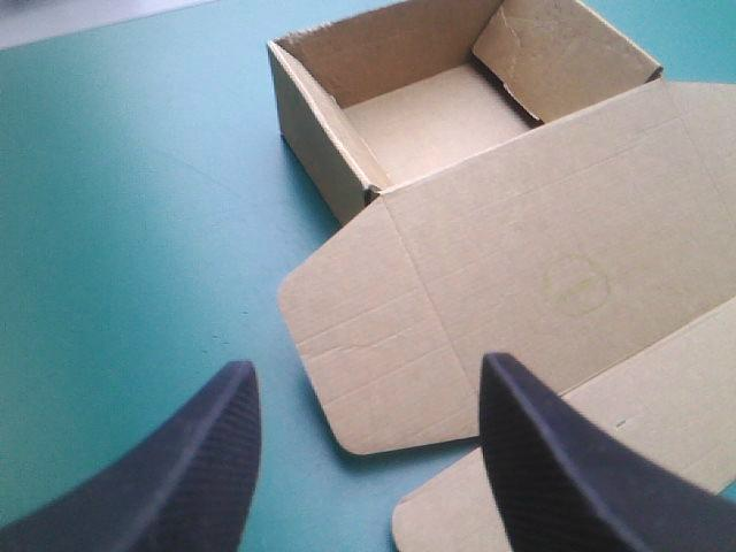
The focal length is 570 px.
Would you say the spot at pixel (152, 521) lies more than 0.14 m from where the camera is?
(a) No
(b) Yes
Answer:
(a) No
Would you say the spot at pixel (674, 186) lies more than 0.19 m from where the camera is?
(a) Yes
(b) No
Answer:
(a) Yes
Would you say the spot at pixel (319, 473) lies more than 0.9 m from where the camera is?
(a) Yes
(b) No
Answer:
(b) No
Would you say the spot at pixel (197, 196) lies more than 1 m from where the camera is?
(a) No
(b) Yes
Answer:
(a) No
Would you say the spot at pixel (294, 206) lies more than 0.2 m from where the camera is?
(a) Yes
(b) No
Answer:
(a) Yes
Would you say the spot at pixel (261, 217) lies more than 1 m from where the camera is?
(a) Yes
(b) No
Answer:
(b) No
